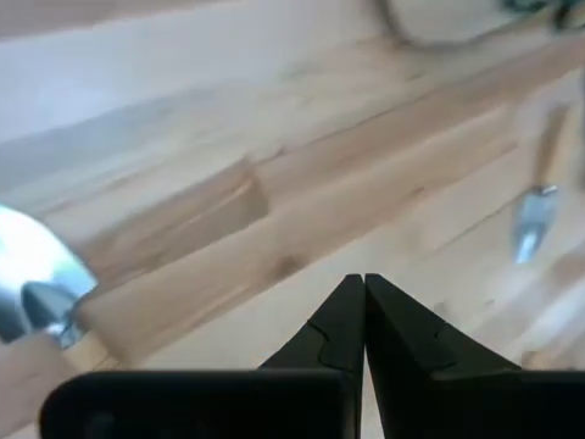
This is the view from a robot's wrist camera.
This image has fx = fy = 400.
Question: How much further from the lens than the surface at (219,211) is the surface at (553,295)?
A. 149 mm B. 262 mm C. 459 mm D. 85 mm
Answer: A

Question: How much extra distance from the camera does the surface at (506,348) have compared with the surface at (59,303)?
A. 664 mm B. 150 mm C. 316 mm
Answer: B

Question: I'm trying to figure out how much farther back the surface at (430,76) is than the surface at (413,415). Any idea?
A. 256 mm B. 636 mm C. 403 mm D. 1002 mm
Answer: A

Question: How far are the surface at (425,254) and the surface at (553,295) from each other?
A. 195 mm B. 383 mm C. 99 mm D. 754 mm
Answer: A

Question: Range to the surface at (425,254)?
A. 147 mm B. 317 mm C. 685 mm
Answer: B

